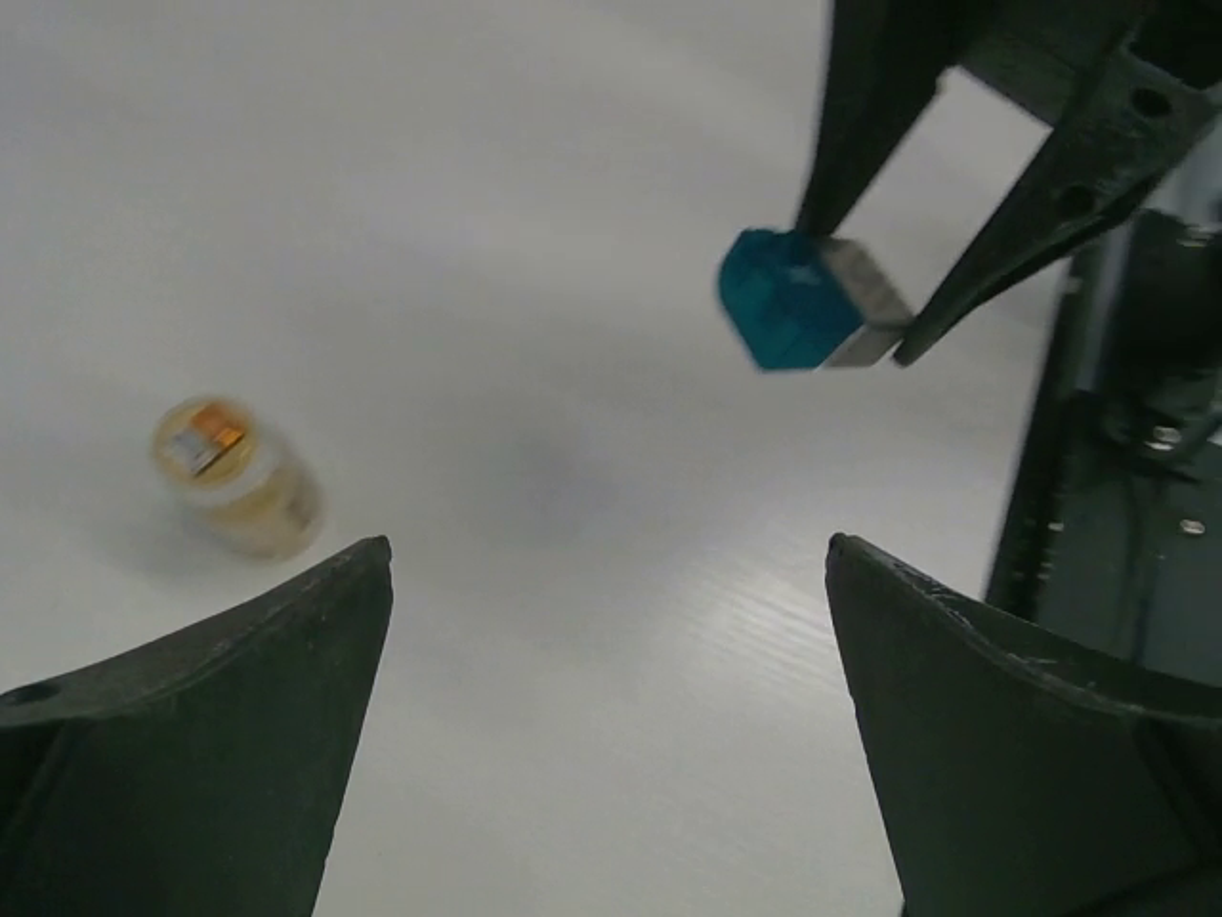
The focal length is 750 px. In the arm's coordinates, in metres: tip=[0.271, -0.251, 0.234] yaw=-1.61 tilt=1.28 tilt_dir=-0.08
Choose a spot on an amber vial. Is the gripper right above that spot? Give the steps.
Amber vial: pixel (231, 469)
Going straight down, the gripper lands at: (554, 684)
Gap right in the image ~ -0.126 m
Gap up in the image ~ 0.065 m
Image right, in the arm's axes = (cos(yaw), sin(yaw)) = (cos(-1.61), sin(-1.61)) = (-0.039, -0.999)
Image up, in the arm's axes = (-sin(yaw), cos(yaw)) = (0.999, -0.039)
Move = gap right * image right + gap up * image up = -0.126 * (-0.039, -0.999) + 0.065 * (0.999, -0.039) = (0.070, 0.123) m
Goal = tip + move = (0.271, -0.251) + (0.070, 0.123) = (0.341, -0.128) m
Distance to move = sqrt(0.070**2 + 0.123**2) = 0.142 m
Lined up (within 0.02 m)? 0.142 >= 0.02, so no
